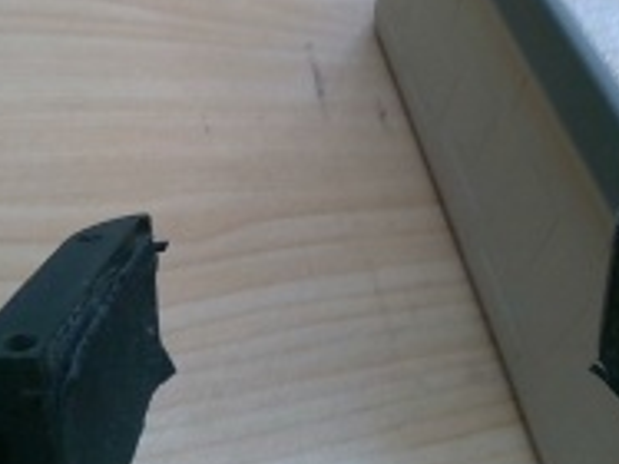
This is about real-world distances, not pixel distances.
The distance separating the spot at pixel (14, 432) and the spot at pixel (392, 140) is roughly 0.197 m.
Depth comparison of the spot at pixel (369, 352) and the spot at pixel (392, 140): the farther is the spot at pixel (392, 140).
Compared with the spot at pixel (600, 154), the spot at pixel (567, 240) is farther from the lens by 0.022 m.
As far as I can tell, the spot at pixel (422, 352) is 0.201 m from the camera.
The estimated depth of the spot at pixel (14, 432) from the camera is 0.068 m.
The distance between the lens and the spot at pixel (471, 233) is 0.214 m.
